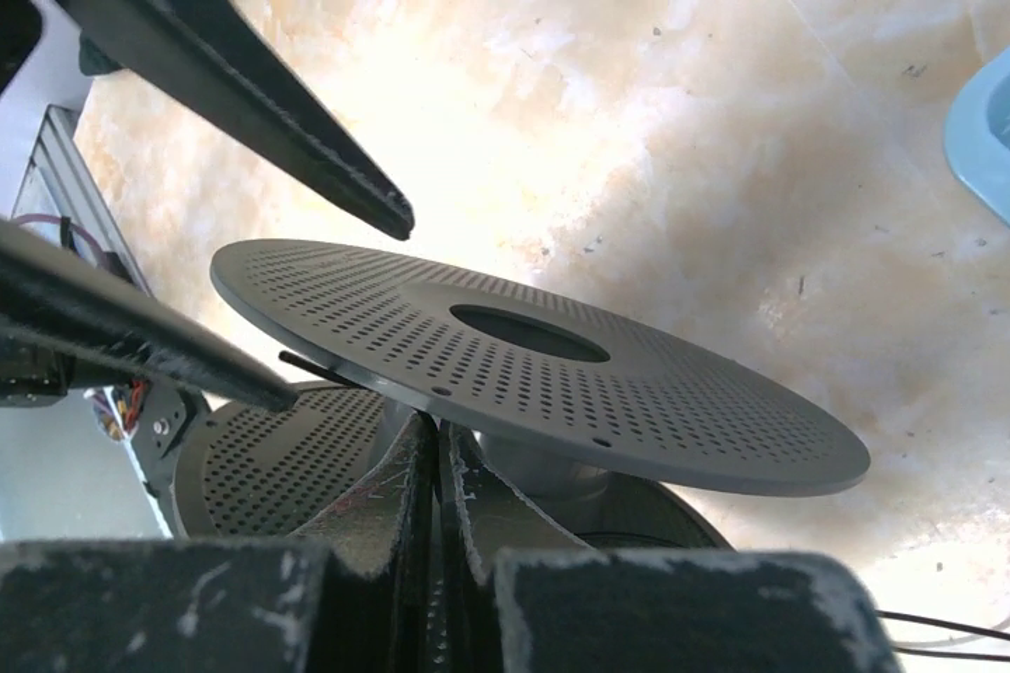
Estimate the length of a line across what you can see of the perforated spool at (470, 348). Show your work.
Real size ≈ 15.8 cm
Opposite edges: (213, 272), (866, 467)
Size in pixels = √((866 - 213)² + (467 - 272)²) = 681 px
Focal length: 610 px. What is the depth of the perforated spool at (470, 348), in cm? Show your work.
Distance from the camera = focal length × real size / size in pixels = 610 × 15.8 / 681 = 14.2 cm
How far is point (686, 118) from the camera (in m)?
0.265
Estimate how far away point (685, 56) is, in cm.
26.4
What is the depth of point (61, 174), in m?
0.635
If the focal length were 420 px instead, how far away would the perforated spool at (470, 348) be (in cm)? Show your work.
Distance from the camera = focal length × real size / size in pixels = 420 × 15.8 / 681 = 9.7 cm
